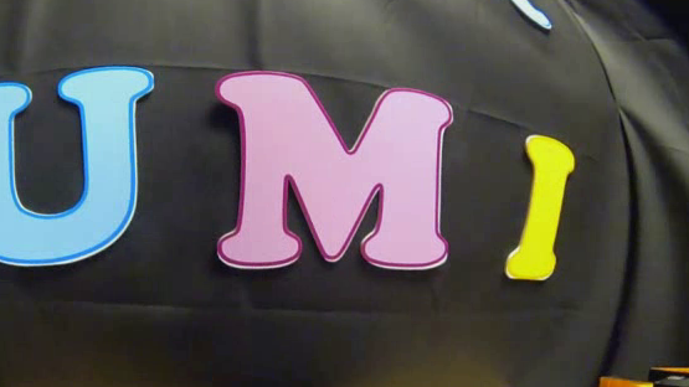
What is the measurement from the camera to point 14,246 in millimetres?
407

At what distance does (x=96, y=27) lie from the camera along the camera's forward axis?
0.467 metres

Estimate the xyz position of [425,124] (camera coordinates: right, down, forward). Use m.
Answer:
(0.133, -0.125, 0.615)

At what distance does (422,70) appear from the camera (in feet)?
2.053

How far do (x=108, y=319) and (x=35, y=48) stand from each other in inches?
19.42

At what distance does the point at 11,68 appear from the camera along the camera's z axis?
420 mm

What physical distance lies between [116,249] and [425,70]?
22.66 inches

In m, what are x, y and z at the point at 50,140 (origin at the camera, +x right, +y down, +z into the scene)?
(-0.383, -0.110, 0.439)

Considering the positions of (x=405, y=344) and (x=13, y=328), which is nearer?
(x=13, y=328)

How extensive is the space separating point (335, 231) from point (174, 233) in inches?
8.82

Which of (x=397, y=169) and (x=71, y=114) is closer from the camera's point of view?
(x=71, y=114)

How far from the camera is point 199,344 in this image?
0.514m

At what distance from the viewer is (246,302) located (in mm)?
533

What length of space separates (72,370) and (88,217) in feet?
0.956

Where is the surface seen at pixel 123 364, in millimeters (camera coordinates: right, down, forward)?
(-325, 291, 477)

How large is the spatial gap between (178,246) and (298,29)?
0.411 metres

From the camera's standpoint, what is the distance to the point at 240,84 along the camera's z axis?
52.6cm

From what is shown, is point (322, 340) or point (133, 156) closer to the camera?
point (133, 156)

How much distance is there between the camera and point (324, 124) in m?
0.560

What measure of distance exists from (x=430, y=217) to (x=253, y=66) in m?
0.351

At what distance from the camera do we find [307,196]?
0.548 meters
